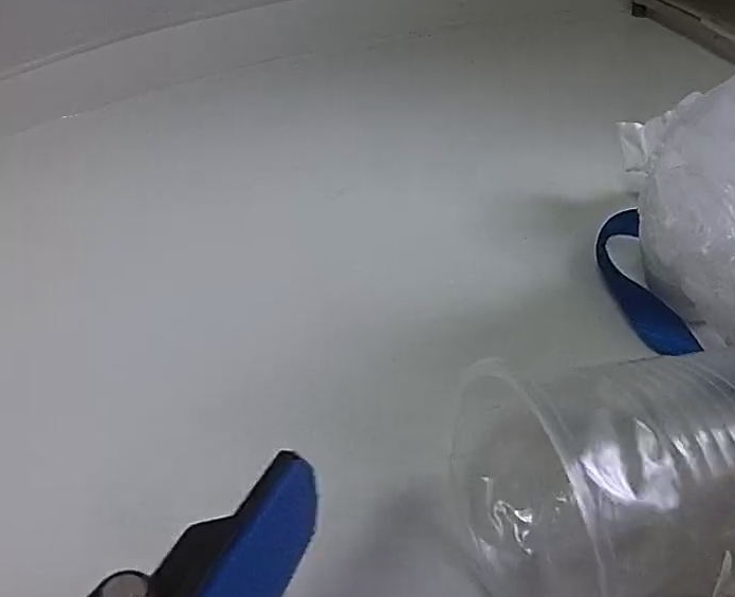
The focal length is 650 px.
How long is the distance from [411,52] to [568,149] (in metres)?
0.157

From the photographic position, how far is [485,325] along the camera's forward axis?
0.217m

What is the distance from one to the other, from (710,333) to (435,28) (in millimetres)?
320

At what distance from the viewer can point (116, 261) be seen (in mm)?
267

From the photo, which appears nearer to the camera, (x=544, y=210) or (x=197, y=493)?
(x=197, y=493)

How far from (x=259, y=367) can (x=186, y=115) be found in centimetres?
21.0

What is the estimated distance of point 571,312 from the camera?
21.7 centimetres

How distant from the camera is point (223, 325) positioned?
0.230 m

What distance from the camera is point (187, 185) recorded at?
0.998ft

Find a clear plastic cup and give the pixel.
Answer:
(627,477)

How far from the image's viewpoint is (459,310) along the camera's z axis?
22.3 cm

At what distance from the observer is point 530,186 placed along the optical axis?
10.92 inches

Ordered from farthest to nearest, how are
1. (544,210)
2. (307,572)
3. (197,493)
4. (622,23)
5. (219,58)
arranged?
1. (622,23)
2. (219,58)
3. (544,210)
4. (197,493)
5. (307,572)

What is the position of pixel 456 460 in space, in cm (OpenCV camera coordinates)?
(2.4, 4.5, 17.6)

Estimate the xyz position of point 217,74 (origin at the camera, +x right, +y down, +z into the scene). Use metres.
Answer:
(-0.105, -0.144, 0.406)

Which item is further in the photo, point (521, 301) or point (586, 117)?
point (586, 117)

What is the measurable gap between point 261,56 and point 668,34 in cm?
29.9

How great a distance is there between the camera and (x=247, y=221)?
27.7 cm
